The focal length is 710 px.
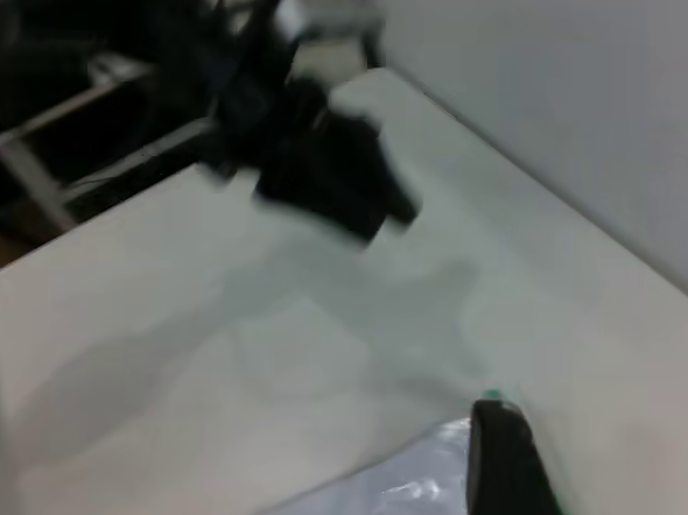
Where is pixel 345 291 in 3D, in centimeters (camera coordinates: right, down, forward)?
(0.2, 3.4, 69.5)

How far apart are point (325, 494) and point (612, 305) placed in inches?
11.21

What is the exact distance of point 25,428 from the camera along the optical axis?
69.8 centimetres

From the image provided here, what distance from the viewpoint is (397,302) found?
668 millimetres

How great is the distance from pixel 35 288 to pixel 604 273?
2.046 feet

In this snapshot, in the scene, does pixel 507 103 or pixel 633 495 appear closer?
pixel 633 495

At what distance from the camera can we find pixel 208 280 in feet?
2.493

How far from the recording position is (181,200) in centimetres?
86.2

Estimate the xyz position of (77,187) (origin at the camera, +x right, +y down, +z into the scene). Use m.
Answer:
(-0.397, -0.105, 1.064)

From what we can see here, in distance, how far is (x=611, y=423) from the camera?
21.10 inches

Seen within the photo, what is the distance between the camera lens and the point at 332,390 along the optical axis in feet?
2.049

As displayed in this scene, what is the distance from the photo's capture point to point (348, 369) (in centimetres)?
63.4

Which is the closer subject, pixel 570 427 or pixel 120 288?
pixel 570 427

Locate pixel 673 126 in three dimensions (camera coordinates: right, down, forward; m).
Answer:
(0.243, -0.097, 0.529)

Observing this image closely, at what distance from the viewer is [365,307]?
675 mm

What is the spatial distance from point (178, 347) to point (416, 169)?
318 mm

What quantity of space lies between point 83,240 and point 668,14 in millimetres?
675

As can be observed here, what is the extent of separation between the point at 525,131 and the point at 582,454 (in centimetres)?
33.2

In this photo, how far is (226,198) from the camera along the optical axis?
84.2 cm

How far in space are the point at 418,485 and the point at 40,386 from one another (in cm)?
41.4
